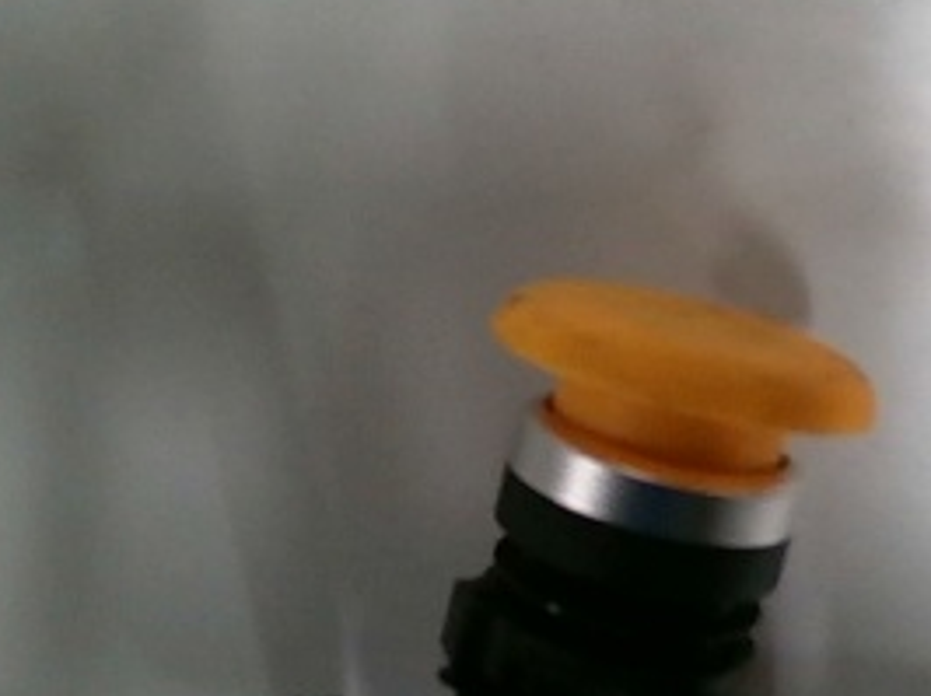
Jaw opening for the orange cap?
18 mm.

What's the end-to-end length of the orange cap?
34 mm.

